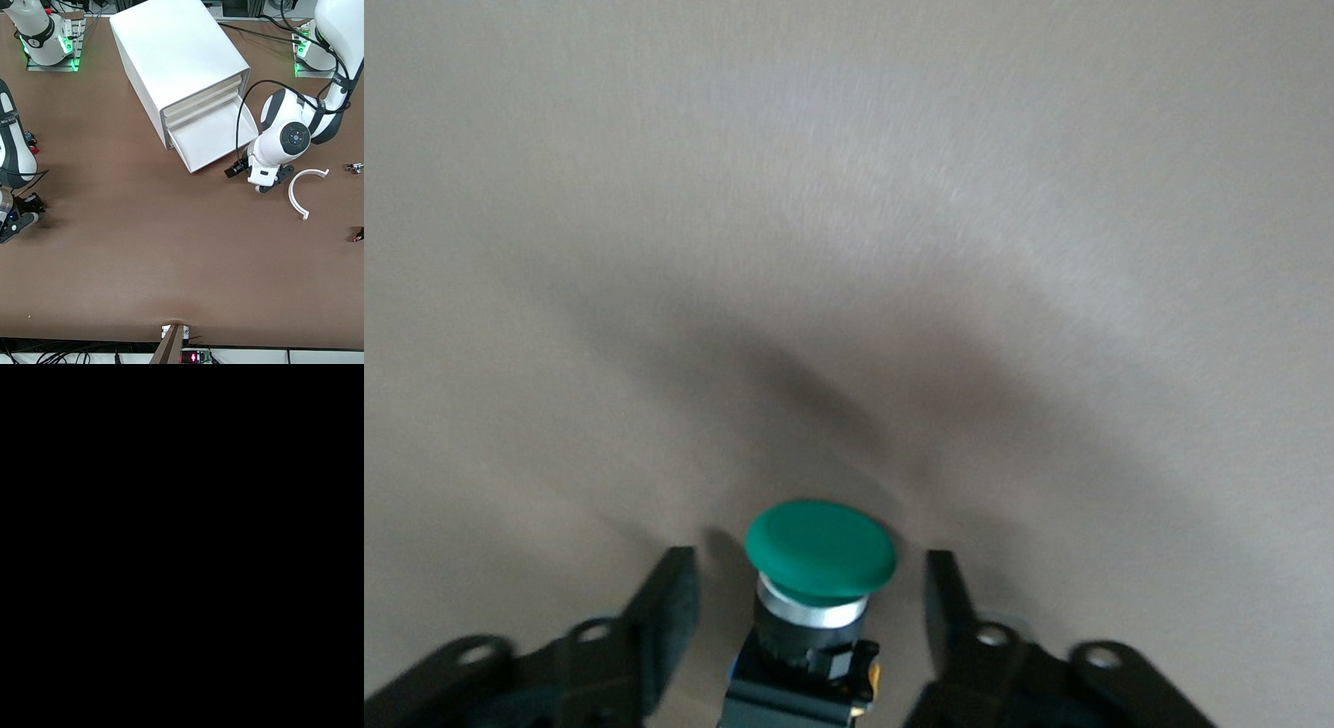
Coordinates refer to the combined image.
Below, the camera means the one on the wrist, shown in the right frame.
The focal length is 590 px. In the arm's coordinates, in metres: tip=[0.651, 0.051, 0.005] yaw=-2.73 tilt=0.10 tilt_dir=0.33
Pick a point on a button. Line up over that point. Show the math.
Button: pixel (819, 569)
Going straight down, the gripper lands at: (814, 580)
Offset right in the image ≈ 0.004 m
Offset up in the image ≈ 0.012 m
Image right, in the arm's axes = (cos(yaw), sin(yaw)) = (cos(-2.73), sin(-2.73)) = (-0.916, -0.400)
Image up, in the arm's axes = (-sin(yaw), cos(yaw)) = (0.400, -0.916)
Move = offset right × image right + offset up × image up = 0.004 × (-0.916, -0.400) + 0.012 × (0.400, -0.916) = (0.001, -0.013) m
New position = tip + move = (0.651, 0.051) + (0.001, -0.013) = (0.652, 0.038) m
Distance to move = √(0.001² + (-0.013)²) = 0.013 m
Lined up before moving (within 0.02 m)? 0.013 < 0.02, so yes
